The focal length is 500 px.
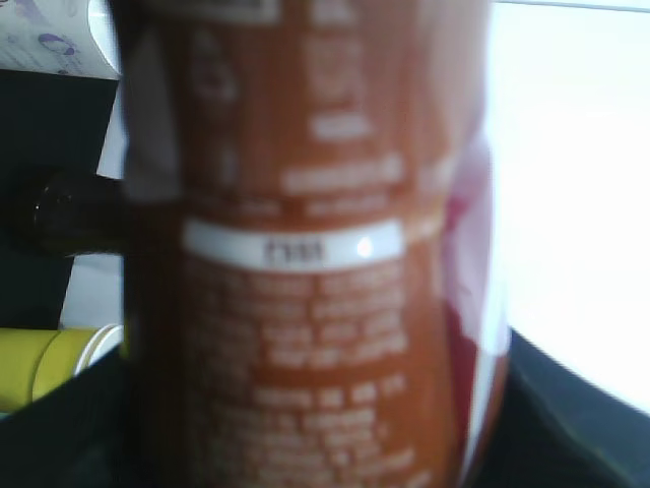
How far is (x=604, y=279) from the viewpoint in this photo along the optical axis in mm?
419

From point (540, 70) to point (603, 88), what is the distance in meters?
0.058

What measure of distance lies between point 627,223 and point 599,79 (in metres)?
0.136

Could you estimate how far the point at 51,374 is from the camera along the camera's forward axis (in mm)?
286

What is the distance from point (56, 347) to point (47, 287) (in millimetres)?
83

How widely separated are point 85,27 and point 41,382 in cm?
19.5

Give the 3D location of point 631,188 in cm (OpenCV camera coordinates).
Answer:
(26.2, -3.2, 43.4)

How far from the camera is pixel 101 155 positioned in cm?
39.8

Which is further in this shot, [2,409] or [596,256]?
[596,256]

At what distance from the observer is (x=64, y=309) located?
0.383 metres

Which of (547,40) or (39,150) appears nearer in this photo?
(39,150)

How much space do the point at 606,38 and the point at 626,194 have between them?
0.502 ft

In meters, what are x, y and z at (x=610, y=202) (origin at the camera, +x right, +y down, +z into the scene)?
(0.244, -0.020, 0.433)

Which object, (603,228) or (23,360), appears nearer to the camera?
(23,360)

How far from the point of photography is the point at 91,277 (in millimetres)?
394

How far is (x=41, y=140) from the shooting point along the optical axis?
12.93 inches

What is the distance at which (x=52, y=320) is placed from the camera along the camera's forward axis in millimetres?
370

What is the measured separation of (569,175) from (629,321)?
131 mm

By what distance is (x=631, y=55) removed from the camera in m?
0.463

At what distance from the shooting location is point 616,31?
470mm

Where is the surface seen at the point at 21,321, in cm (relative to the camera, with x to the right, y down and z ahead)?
(-20.5, 6.5, 33.7)
